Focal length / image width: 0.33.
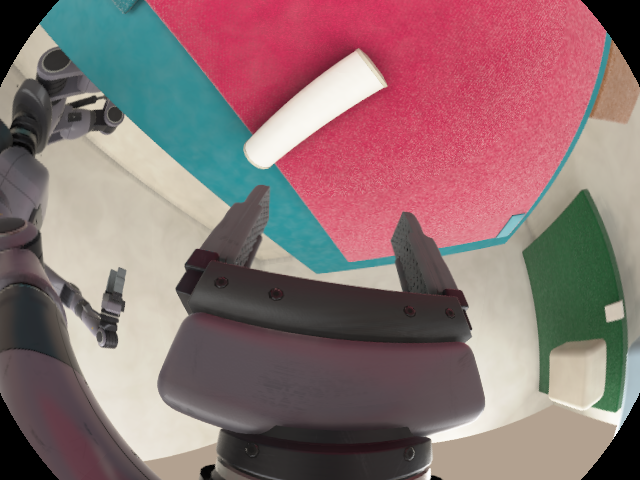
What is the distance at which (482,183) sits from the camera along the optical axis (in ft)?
1.588

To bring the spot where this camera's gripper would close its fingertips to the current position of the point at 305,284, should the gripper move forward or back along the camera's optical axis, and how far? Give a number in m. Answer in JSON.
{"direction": "back", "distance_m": 0.086}

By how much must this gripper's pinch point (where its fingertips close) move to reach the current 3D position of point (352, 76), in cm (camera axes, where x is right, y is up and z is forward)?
(3.2, 19.8, 7.1)

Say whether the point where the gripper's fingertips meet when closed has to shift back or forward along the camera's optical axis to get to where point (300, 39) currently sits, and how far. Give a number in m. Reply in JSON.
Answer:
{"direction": "forward", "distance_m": 0.063}

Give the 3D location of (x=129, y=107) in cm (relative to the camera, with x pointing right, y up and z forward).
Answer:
(-41.8, 29.0, 26.8)

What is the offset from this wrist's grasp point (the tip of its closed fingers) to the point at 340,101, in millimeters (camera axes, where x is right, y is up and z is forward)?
(18, 177, 105)

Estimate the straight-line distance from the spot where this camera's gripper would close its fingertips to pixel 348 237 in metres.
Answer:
0.655

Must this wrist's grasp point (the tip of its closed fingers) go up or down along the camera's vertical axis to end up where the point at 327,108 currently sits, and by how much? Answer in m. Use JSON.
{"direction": "up", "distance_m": 0.171}

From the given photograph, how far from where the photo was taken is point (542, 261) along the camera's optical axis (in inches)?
53.79

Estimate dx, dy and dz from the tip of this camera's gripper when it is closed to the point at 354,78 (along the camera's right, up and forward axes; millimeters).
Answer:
(35, 195, 72)

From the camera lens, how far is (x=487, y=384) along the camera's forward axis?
1403 millimetres

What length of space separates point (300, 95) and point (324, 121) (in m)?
0.056

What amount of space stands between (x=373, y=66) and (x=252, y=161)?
26.1 cm

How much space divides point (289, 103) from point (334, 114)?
73 millimetres

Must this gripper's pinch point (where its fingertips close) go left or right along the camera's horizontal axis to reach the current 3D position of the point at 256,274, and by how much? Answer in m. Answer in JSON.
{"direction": "left", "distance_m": 0.031}

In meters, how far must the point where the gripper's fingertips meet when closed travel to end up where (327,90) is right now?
0.211

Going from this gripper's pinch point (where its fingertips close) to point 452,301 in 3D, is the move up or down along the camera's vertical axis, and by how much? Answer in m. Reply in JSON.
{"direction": "down", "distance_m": 0.042}

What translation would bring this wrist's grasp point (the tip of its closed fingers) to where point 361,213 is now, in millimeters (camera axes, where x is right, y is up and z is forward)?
(118, 64, 499)

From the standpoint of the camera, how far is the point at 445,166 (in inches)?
17.58

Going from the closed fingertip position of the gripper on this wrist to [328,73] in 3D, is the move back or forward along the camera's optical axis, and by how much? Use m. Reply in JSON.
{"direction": "forward", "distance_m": 0.084}
